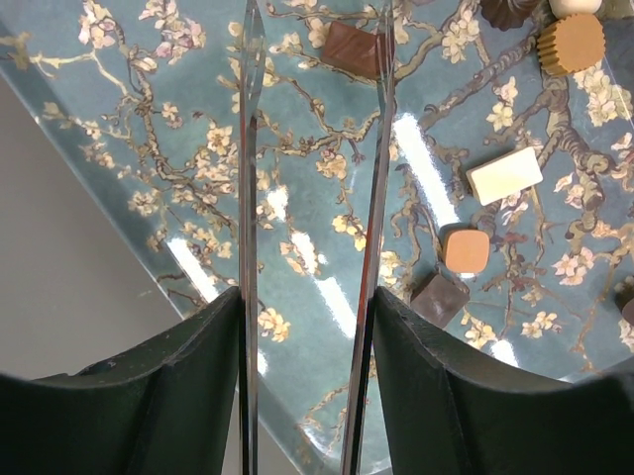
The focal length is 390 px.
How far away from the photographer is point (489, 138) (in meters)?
0.23

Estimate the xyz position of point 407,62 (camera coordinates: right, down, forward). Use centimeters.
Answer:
(5.1, -10.1, 21.9)

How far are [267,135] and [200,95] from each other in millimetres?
46

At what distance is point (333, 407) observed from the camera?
0.28m

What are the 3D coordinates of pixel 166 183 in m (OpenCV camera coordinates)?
(-0.094, -0.036, 0.242)

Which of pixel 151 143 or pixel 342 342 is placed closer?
pixel 151 143

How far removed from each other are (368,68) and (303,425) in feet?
0.81

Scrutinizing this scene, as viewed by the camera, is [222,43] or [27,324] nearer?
[222,43]

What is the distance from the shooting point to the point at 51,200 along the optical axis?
0.25 m

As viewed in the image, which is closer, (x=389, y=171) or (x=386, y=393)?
(x=386, y=393)

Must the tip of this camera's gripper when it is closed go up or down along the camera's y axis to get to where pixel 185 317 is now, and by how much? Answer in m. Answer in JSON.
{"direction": "down", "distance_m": 0.030}

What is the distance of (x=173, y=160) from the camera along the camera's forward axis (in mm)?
238

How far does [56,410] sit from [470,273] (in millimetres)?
232

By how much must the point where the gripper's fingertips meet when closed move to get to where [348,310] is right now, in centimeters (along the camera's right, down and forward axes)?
(2.5, 2.6, 11.1)

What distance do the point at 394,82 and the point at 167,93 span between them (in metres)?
0.13

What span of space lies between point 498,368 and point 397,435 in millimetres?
40

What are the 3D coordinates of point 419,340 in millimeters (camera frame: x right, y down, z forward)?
(24, 24, 92)

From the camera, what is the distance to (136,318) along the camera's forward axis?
272 mm

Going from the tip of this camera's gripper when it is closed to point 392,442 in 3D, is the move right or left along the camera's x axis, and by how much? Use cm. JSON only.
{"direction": "right", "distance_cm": 2.5}

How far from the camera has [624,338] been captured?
0.26m

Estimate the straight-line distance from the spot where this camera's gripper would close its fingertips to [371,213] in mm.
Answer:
101

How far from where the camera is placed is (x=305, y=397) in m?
0.28

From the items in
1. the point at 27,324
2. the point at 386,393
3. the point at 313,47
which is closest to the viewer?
the point at 386,393

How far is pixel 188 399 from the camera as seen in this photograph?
0.08 m

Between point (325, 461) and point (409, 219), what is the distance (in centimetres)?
19.6

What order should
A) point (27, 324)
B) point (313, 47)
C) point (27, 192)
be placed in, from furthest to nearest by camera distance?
point (27, 324) → point (27, 192) → point (313, 47)

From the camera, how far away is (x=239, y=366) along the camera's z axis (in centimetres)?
13.1
